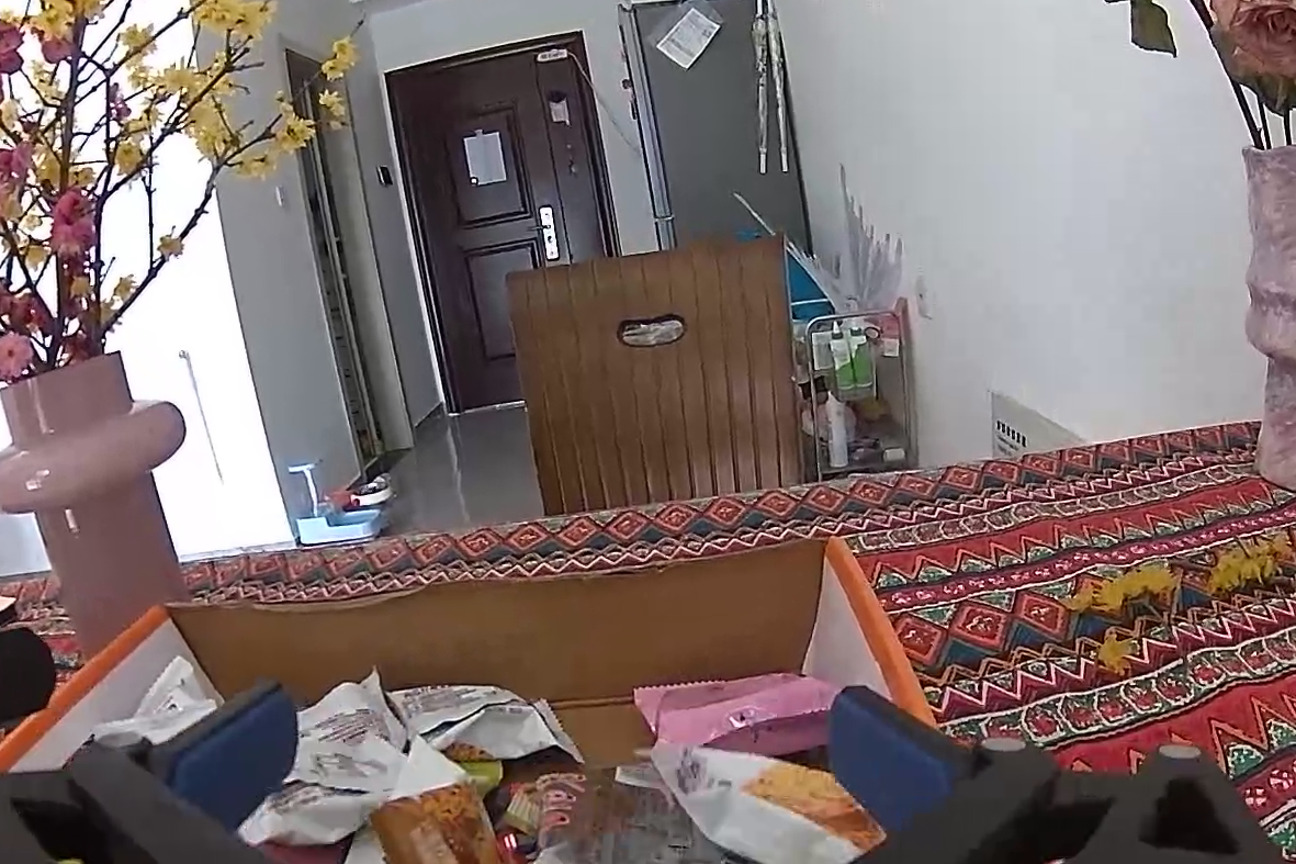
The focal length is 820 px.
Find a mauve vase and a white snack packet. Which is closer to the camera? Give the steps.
Mauve vase: pixel (78, 467), depth ≈ 42.9 cm
White snack packet: pixel (481, 715), depth ≈ 31.4 cm
Compare the depths: 31.4 < 42.9
Closer: white snack packet
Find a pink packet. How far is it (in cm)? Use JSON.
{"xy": [773, 715], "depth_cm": 25.7}
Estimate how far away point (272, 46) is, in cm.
303.2
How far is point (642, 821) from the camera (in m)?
0.184
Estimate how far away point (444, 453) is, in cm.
402.3
